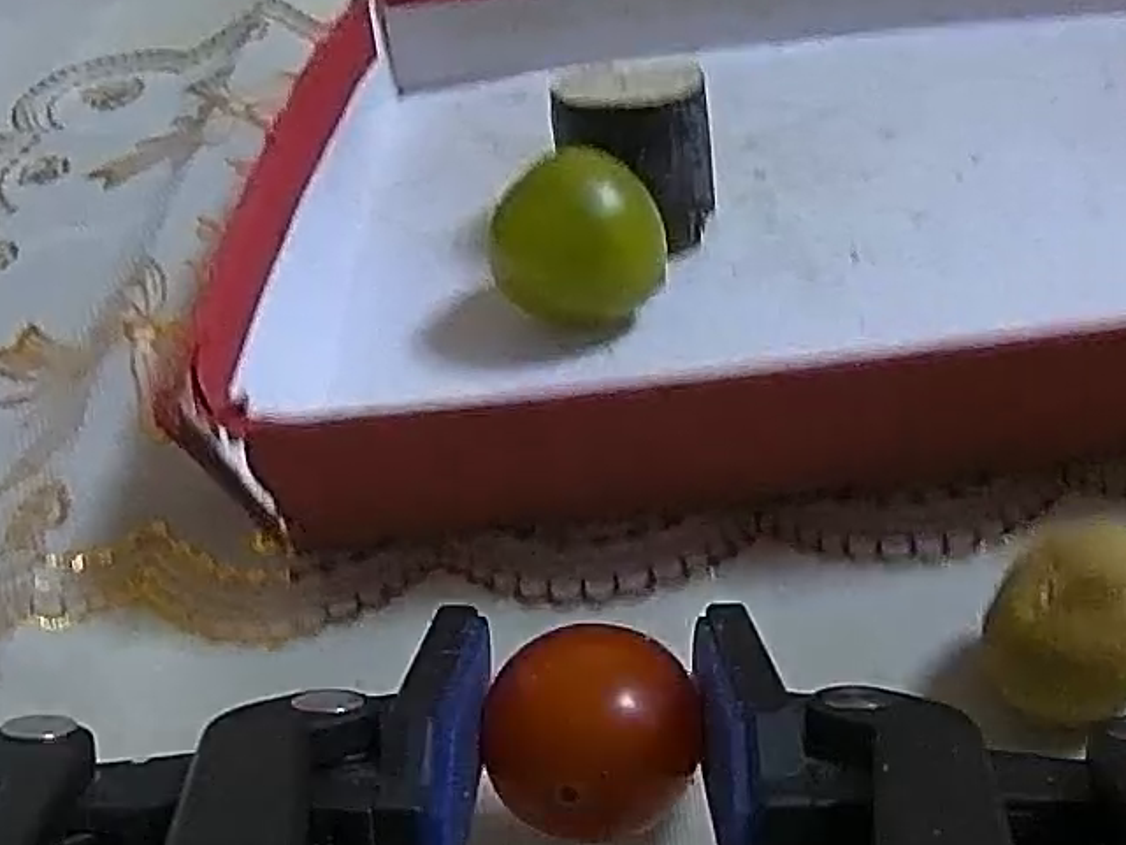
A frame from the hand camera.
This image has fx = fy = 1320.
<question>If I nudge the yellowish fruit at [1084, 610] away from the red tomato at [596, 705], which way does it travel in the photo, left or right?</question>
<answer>right</answer>
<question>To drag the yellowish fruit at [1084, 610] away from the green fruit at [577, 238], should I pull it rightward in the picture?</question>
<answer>yes</answer>
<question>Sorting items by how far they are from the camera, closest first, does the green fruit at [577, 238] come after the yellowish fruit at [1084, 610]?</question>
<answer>yes</answer>
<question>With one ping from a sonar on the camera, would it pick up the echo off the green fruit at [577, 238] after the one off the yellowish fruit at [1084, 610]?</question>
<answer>yes</answer>
